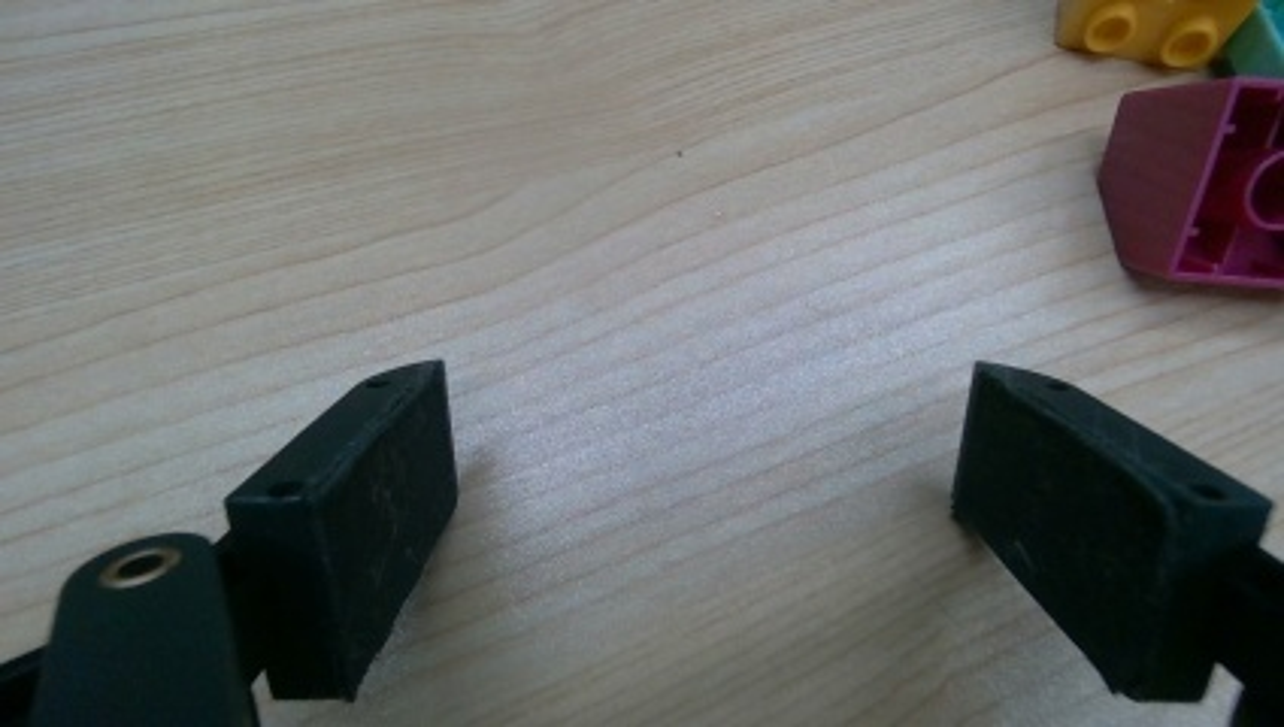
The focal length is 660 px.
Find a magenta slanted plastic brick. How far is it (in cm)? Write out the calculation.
Position in the image: (1203, 186)
Opposite edges: (1190, 86), (1190, 283)
Size in pixels = 283 − 86 = 197 px
Physical size ≈ 3.3 cm
Distance from the camera = focal length × physical size / size in pixels = 660 × 3.3 / 197 = 11.1 cm
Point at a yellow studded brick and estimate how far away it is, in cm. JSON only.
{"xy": [1152, 28], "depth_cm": 14.4}
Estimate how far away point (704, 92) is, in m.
0.146
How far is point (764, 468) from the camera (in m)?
0.105
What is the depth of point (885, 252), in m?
0.125
